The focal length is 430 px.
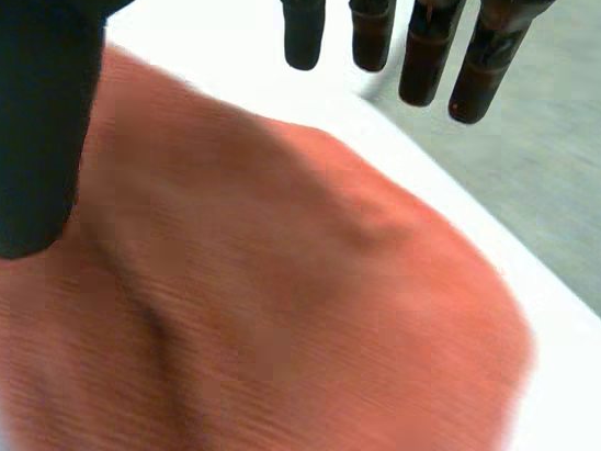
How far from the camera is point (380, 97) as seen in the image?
892 millimetres

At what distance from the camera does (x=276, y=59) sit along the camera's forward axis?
738mm

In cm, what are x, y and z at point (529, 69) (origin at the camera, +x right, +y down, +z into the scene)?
(35.8, -24.4, 67.8)

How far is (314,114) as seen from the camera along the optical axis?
647 millimetres

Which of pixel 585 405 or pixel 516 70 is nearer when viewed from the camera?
pixel 585 405

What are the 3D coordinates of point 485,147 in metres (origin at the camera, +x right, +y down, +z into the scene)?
(0.305, -0.129, 0.720)

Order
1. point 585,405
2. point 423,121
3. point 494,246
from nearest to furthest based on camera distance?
point 585,405
point 494,246
point 423,121

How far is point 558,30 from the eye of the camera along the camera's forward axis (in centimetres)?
65.3

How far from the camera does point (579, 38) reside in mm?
631

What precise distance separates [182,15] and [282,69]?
0.183 metres

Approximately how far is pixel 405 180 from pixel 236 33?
0.376 m

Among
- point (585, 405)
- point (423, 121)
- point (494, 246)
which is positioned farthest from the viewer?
point (423, 121)

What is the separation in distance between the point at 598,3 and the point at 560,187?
0.265m

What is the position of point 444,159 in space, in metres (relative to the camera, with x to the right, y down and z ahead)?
(0.255, -0.116, 0.770)

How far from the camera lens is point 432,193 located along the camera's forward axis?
64.2 centimetres

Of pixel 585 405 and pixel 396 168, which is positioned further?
pixel 396 168

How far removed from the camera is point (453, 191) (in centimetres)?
69.1

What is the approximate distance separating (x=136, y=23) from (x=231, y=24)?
0.183 m

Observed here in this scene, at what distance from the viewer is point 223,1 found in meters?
0.767

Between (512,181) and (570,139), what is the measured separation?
96 mm

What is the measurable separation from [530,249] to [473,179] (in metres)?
0.146

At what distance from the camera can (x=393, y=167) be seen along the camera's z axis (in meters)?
0.650

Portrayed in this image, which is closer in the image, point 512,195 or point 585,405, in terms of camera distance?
point 585,405
